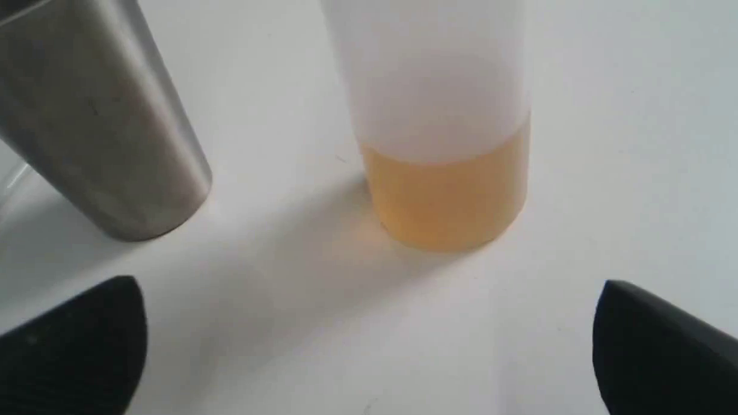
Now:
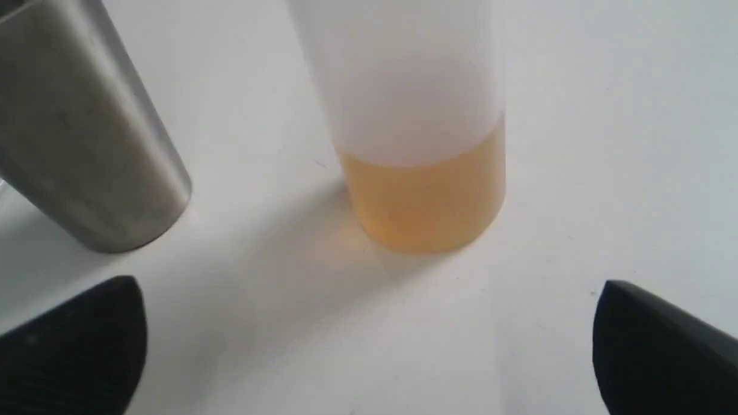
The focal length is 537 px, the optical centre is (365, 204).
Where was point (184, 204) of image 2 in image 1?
[204, 195]
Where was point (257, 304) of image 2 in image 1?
[274, 297]
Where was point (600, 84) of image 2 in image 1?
[624, 88]
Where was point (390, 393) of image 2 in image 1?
[404, 390]
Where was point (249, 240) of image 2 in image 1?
[267, 233]
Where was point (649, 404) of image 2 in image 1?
on the gripper
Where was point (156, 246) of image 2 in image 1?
[175, 236]
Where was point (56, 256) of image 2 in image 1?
[76, 242]
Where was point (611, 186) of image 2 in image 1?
[633, 191]
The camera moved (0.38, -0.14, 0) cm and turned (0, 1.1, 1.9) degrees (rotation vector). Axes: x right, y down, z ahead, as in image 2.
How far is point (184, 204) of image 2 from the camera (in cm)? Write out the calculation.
Same point in image 1: (204, 195)
Lens distortion: small
Corrected for the turn = (204, 195) rotated by (0, -1.1, -1.9) degrees = (192, 200)
Shift in x = 192 − 184 = 8 px, too small to triangulate
Depth ≈ 25.7 cm
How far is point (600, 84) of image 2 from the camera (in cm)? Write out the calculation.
Same point in image 1: (624, 88)
Lens distortion: small
Corrected for the turn = (624, 88) rotated by (0, -1.1, -1.9) degrees = (607, 81)
Shift in x = 607 − 600 = 7 px, too small to triangulate
Depth ≈ 28.4 cm
